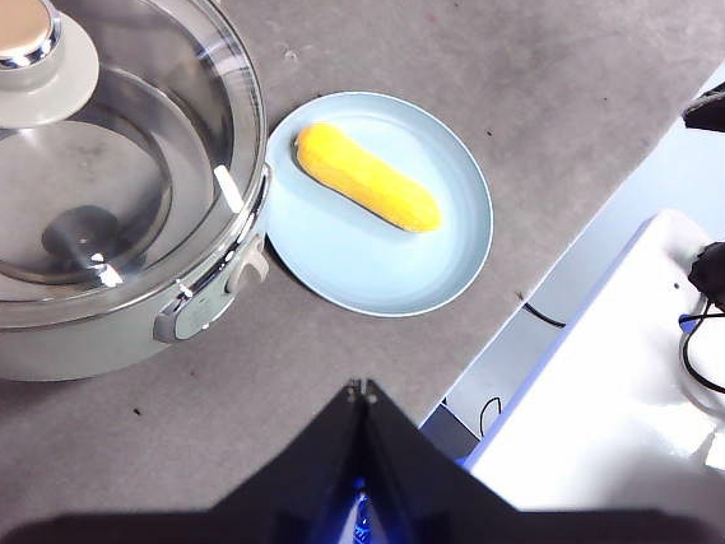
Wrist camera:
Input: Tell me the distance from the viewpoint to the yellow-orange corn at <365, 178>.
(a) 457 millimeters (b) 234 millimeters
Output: a
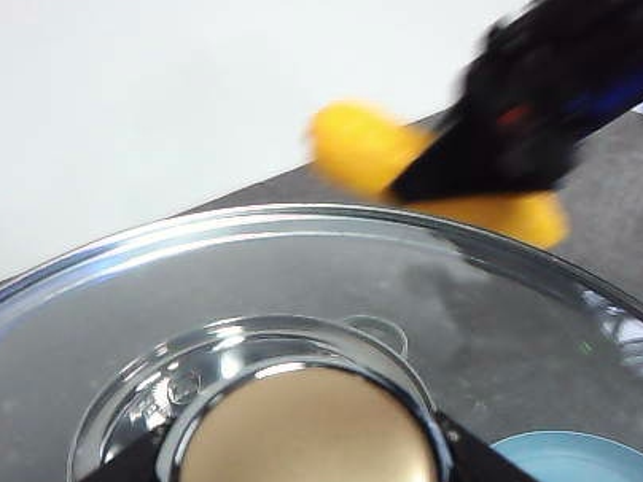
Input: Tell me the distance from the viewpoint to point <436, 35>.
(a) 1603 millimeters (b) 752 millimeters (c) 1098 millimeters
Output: c
